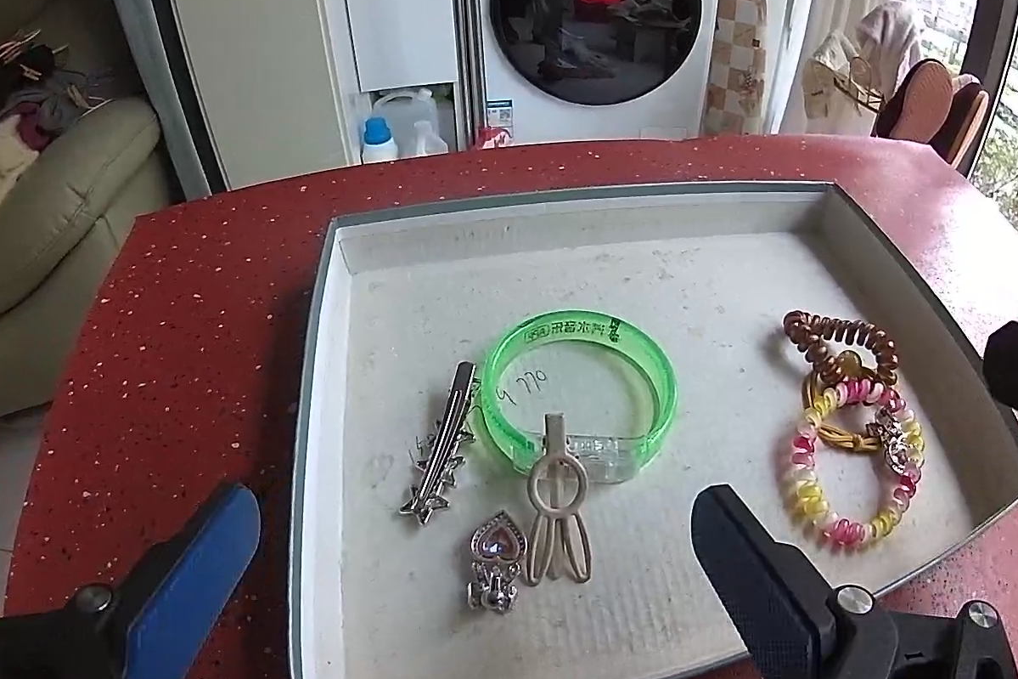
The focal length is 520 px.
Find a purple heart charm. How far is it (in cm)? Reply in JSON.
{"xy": [499, 560], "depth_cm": 15.5}
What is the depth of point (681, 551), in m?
0.158
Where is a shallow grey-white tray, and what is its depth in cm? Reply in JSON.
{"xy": [317, 403], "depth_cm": 18.2}
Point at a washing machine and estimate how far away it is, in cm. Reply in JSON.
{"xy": [588, 3], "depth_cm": 96.4}
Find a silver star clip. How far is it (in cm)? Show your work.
Position in the image: (440, 454)
Opposite edges: (418, 522), (472, 383)
Size in the image = sqrt((472 - 418)^2 + (522 - 383)^2) = 149 px
Real size: about 5.5 cm
Distance = focal length * real size / size in the image = 520 * 5.5 / 149 = 19.2 cm
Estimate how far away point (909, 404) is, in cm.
18.6
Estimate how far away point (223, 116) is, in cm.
82.5
